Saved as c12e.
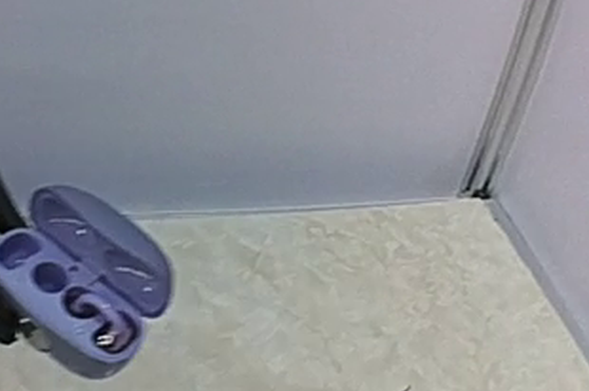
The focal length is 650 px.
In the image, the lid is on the left.
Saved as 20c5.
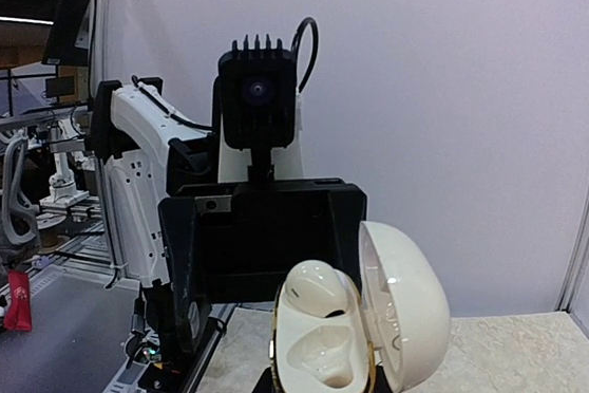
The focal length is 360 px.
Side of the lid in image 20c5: right.
